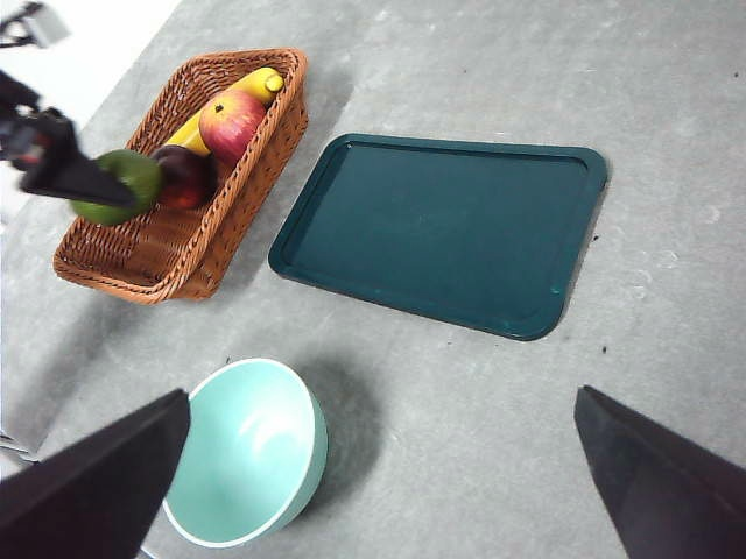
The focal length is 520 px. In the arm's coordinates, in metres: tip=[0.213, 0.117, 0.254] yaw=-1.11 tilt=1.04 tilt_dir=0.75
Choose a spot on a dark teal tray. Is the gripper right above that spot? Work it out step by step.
Dark teal tray: at (443, 233)
Going straight down, the gripper lands at: (559, 545)
Error right in the picture ~ -0.048 m
Error up in the picture ~ 0.228 m
Picture right, in the arm's axes = (cos(yaw), sin(yaw)) = (cos(-1.11), sin(-1.11)) = (0.445, -0.896)
Picture up, in the arm's axes = (-sin(yaw), cos(yaw)) = (0.896, 0.445)
Move = error right * picture right + error up * picture up = -0.048 * (0.445, -0.896) + 0.228 * (0.896, 0.445) = (0.183, 0.144) m
Goal = tip + move = (0.213, 0.117) + (0.183, 0.144) = (0.396, 0.261) m
Distance to move = sqrt(0.183**2 + 0.144**2) = 0.233 m
Lined up (within 0.02 m)? 0.233 >= 0.02, so no
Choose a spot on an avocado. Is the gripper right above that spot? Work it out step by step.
Avocado: at (142, 178)
Going straight down, the gripper lands at: (559, 545)
Error right in the picture ~ -0.294 m
Error up in the picture ~ 0.298 m
Picture right, in the arm's axes = (cos(yaw), sin(yaw)) = (cos(-1.11), sin(-1.11)) = (0.445, -0.896)
Picture up, in the arm's axes = (-sin(yaw), cos(yaw)) = (0.896, 0.445)
Move = error right * picture right + error up * picture up = -0.294 * (0.445, -0.896) + 0.298 * (0.896, 0.445) = (0.136, 0.396) m
Goal = tip + move = (0.213, 0.117) + (0.136, 0.396) = (0.349, 0.513) m
Distance to move = sqrt(0.136**2 + 0.396**2) = 0.419 m
Lined up (within 0.02 m)? 0.419 >= 0.02, so no
